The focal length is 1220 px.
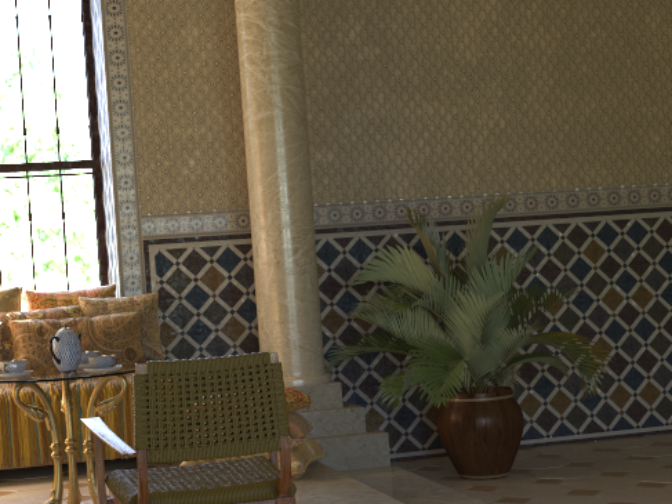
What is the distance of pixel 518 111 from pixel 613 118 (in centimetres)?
104

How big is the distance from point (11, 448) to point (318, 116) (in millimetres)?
4401

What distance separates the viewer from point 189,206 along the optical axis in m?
11.5

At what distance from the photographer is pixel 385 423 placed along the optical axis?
12.0 m

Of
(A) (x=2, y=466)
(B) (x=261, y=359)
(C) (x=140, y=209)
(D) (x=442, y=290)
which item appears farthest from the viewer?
(C) (x=140, y=209)

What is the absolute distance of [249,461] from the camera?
18.8 feet

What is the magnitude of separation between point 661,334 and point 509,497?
3.74m

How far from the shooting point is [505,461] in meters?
10.7

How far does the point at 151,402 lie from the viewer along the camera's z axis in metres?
4.97

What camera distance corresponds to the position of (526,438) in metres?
12.4

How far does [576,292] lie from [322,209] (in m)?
2.50

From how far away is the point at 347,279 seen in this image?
11.9m

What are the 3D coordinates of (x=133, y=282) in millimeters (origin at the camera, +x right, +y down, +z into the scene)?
(-1903, 285, 11346)

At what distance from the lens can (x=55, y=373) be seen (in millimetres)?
7951

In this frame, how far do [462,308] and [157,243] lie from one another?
9.83ft

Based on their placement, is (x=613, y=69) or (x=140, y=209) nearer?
(x=140, y=209)

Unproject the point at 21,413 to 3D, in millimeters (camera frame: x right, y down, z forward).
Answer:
(-2546, 1309, 9720)

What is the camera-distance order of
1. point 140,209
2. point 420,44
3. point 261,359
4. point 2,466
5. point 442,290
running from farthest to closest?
point 420,44, point 140,209, point 442,290, point 2,466, point 261,359

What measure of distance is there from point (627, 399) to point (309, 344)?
3.75 m

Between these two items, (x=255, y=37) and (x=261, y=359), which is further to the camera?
(x=255, y=37)

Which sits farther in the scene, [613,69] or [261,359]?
[613,69]

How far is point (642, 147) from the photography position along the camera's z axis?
12.9m

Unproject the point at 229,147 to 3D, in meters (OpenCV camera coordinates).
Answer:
(-1.02, -1.01, 11.66)
